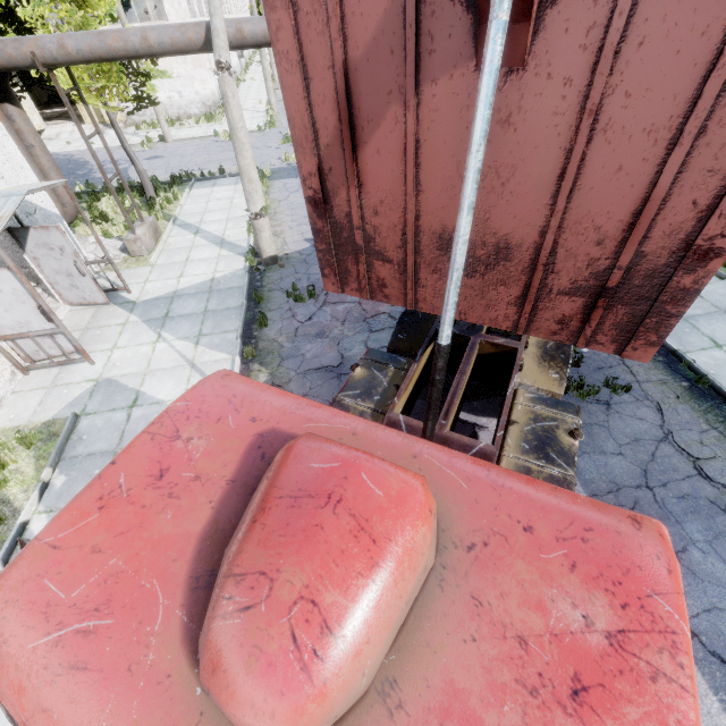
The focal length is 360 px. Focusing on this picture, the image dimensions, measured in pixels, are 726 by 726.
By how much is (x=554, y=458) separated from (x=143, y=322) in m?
9.59

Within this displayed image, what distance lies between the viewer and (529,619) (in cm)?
137

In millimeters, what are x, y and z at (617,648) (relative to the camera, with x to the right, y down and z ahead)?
(906, 1015, 1292)

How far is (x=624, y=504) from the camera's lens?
211 inches

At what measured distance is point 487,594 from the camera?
1.43 metres

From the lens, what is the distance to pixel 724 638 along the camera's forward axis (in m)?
4.21

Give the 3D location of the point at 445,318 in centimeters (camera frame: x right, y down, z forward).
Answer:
(62, -34, 275)

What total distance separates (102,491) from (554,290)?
3294 millimetres

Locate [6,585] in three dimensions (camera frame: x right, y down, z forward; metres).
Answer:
(-1.57, 0.98, 1.60)

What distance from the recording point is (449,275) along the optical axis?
8.41ft

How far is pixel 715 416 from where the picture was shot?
6285mm

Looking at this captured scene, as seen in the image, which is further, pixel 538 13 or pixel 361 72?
pixel 361 72

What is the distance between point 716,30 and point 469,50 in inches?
44.4

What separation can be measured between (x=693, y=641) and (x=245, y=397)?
5.79m

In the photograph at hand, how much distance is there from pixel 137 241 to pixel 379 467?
1315 centimetres

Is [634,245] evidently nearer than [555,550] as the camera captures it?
No

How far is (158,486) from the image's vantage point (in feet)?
6.09

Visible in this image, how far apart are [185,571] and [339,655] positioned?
81cm

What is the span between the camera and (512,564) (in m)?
1.50

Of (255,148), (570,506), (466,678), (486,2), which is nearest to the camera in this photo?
(466,678)

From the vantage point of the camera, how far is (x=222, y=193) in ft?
51.2

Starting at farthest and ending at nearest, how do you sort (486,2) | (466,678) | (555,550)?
(486,2), (555,550), (466,678)
